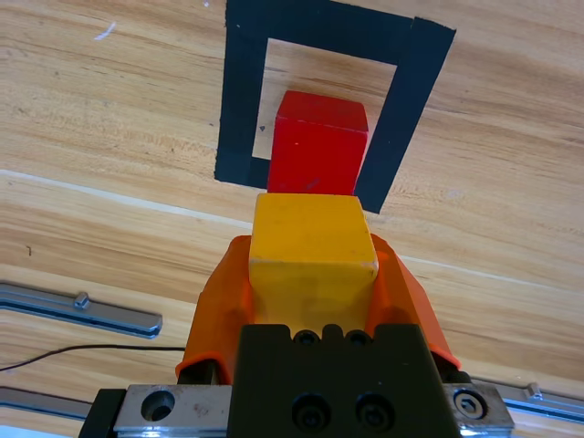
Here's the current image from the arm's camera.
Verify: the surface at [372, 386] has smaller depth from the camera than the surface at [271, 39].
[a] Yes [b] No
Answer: a
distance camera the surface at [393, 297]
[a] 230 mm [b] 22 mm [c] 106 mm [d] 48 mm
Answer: c
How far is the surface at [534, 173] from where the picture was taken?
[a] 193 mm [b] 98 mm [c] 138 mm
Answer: a
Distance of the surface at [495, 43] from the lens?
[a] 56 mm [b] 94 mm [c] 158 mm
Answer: c
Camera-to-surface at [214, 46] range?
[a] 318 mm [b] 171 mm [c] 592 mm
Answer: b
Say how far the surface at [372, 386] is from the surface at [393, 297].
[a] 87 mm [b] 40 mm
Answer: b
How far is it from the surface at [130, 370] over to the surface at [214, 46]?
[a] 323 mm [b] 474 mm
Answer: a
